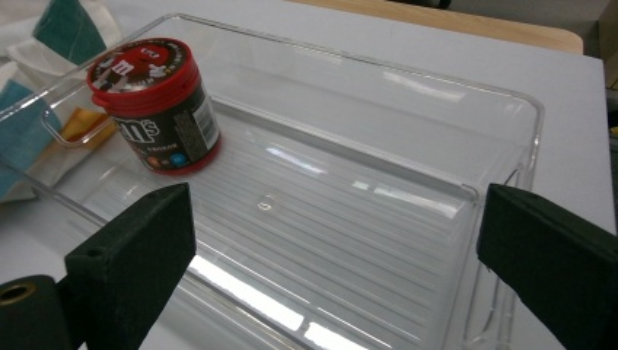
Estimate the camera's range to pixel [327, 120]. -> 0.269 m.
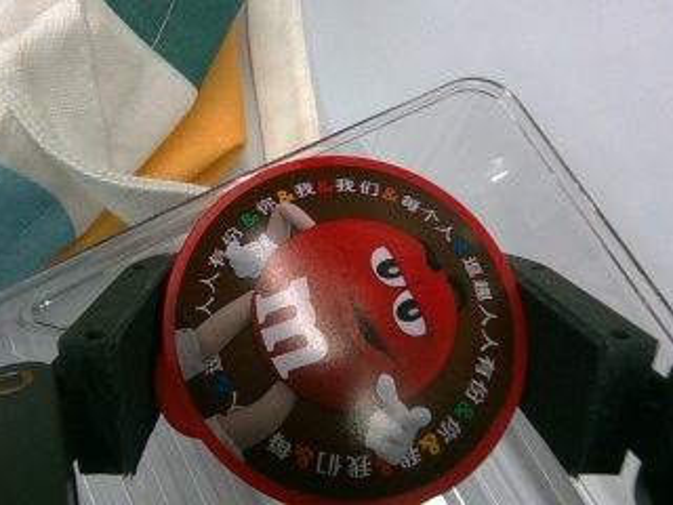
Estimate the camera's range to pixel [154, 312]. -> 0.081 m.
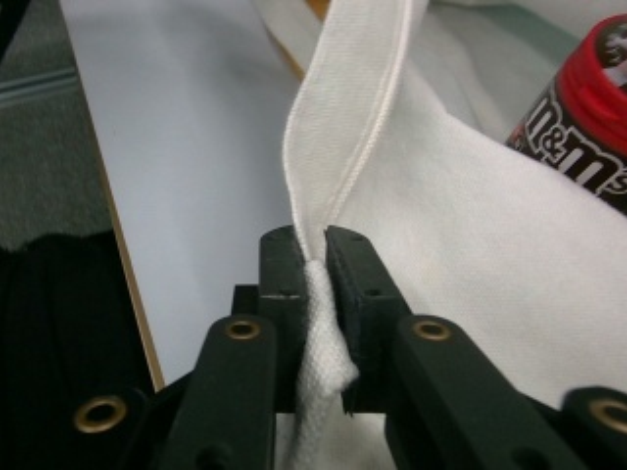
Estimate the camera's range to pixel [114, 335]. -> 0.224 m.
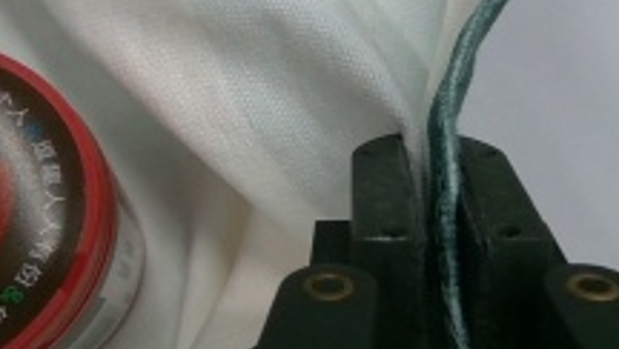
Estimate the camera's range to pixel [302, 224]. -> 0.138 m.
